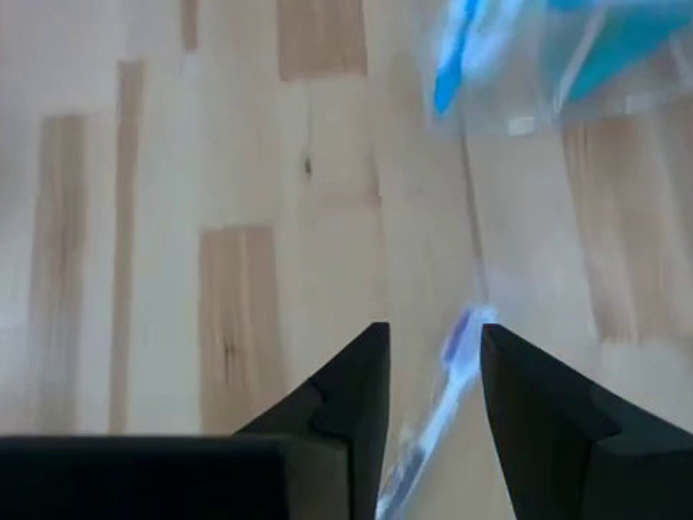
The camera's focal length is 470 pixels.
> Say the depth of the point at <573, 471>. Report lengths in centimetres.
approx. 5.8 centimetres
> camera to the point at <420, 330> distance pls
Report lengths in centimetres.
approx. 20.4 centimetres
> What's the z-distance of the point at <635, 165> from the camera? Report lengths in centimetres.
approx. 20.1 centimetres
